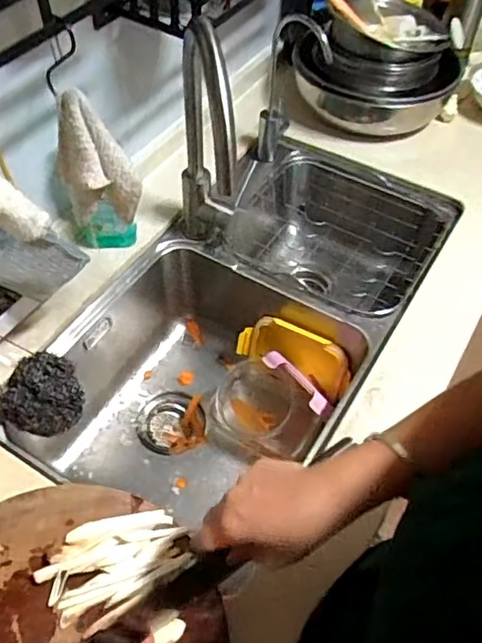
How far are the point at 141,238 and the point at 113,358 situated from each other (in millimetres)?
200

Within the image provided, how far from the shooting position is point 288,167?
3.284ft

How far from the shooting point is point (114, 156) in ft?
1.963

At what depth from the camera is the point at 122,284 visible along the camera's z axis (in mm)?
833

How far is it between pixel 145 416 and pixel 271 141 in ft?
1.725

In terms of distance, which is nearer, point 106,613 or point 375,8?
point 106,613

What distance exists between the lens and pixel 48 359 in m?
0.710

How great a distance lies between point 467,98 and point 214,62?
2.367 ft

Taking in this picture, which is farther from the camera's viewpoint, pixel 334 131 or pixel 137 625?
pixel 334 131

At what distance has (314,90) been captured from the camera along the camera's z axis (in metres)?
0.982

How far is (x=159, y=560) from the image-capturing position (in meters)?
0.538

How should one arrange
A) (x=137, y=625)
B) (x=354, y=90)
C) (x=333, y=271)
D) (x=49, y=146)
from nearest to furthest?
(x=137, y=625) < (x=49, y=146) < (x=354, y=90) < (x=333, y=271)

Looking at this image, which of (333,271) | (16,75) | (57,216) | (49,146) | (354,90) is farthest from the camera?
(333,271)

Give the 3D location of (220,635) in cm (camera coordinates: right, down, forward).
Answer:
(-1.9, 29.1, 51.1)

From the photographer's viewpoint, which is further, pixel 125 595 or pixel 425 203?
pixel 425 203

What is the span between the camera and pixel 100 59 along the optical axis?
0.791 meters

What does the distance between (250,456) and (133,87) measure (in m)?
0.594

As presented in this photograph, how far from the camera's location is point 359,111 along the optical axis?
3.178ft

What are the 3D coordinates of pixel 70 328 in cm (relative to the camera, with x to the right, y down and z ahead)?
(-23.9, 1.0, 78.6)

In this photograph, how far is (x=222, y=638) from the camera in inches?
20.08

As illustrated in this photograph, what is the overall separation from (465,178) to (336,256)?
25.6 centimetres

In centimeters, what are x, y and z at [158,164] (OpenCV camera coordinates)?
(-13.4, -25.2, 91.7)

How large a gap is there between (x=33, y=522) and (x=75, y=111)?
41.4 cm
